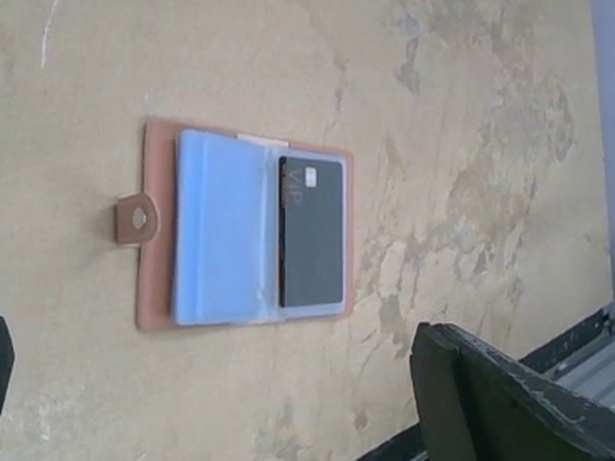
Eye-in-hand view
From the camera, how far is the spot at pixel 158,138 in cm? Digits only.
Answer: 35.2
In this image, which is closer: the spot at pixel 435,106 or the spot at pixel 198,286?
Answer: spot at pixel 198,286
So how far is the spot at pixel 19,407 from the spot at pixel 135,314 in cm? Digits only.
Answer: 7.0
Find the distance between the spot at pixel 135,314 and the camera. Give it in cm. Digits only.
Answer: 34.6
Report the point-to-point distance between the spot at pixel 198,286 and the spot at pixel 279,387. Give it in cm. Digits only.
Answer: 10.2
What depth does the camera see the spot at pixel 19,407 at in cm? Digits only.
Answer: 30.1
